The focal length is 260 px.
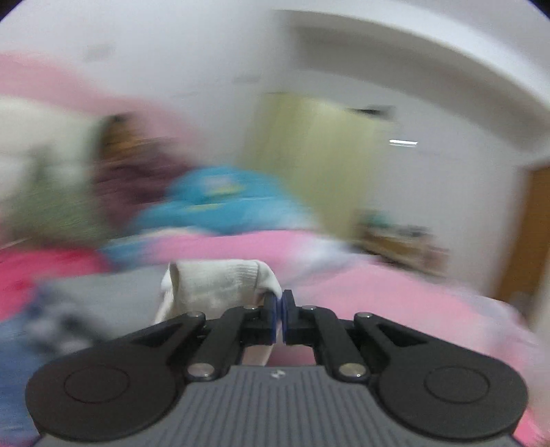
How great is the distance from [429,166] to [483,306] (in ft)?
6.449

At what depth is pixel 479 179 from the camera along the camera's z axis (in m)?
1.894

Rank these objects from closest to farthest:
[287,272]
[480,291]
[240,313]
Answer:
[240,313] → [287,272] → [480,291]

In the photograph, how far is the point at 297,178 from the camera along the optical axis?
2055mm

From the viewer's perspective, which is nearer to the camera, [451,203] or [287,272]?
[287,272]

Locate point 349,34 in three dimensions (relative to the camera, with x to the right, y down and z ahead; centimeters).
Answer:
(75.8, -208.7, 198.0)

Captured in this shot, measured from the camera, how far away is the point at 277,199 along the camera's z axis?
685 mm

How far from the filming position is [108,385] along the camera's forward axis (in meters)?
0.047

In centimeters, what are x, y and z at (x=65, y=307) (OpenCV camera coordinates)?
(-34.0, 11.6, 29.6)

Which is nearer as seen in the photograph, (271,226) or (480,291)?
(271,226)

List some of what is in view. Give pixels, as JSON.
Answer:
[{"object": "white ribbed cuff", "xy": [220, 285]}]

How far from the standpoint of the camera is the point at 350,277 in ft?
1.737

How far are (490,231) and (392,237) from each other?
114.5 centimetres

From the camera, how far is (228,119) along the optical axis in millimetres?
1728

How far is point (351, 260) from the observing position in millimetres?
572

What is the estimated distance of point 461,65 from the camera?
1.342m

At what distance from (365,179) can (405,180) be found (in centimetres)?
55.8

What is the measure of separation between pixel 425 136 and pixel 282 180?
1498 mm
